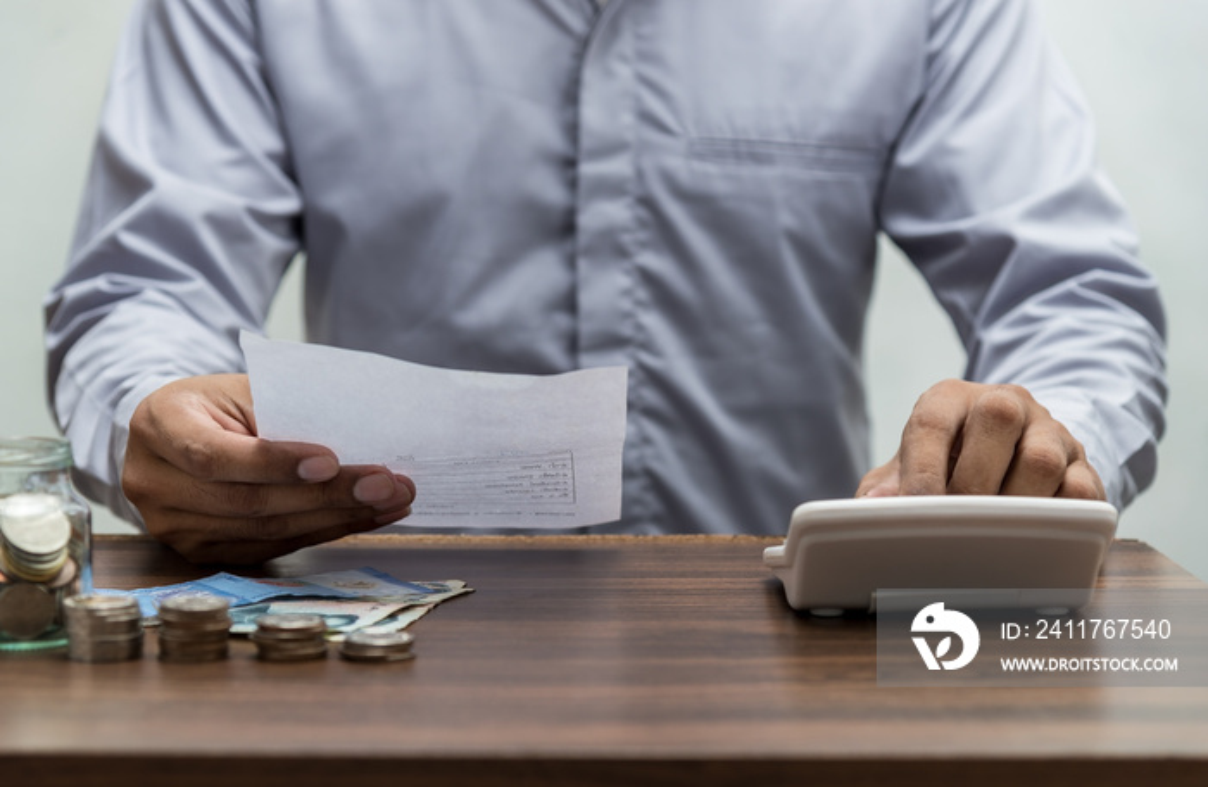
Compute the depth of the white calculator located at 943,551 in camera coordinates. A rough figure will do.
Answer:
around 894 millimeters
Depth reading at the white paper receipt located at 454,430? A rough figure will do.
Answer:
around 1001 millimeters
